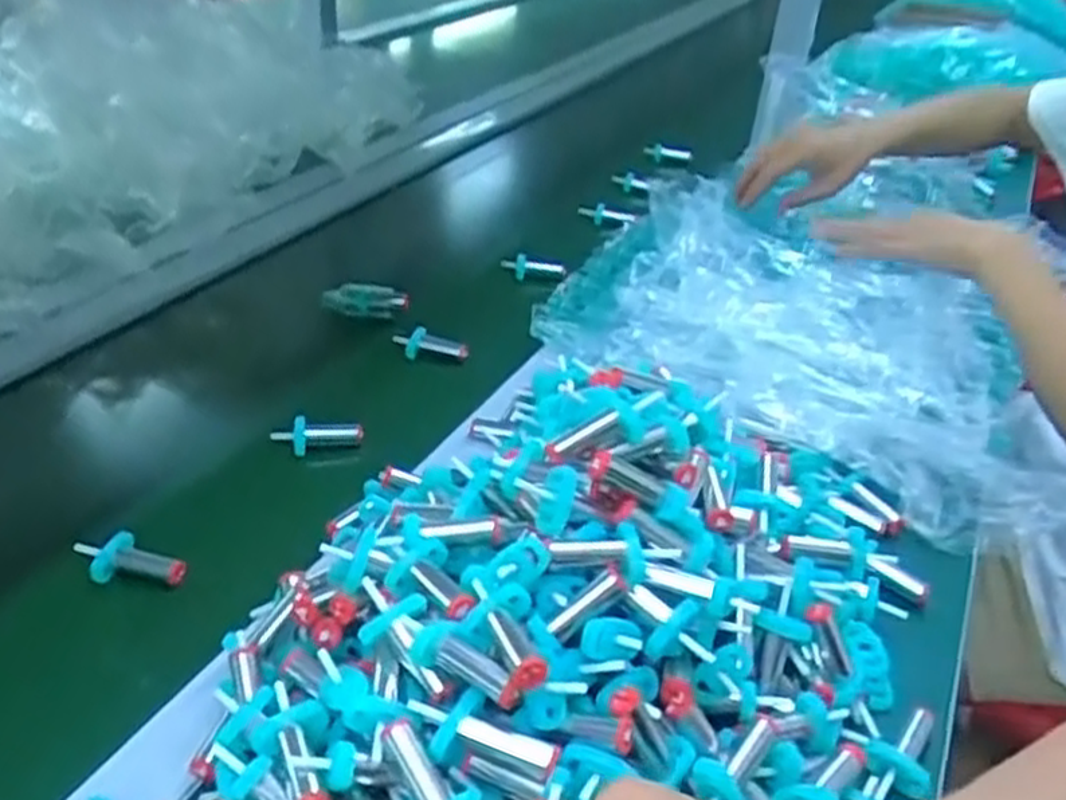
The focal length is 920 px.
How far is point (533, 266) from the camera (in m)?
0.858
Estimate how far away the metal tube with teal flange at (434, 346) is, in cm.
73.5
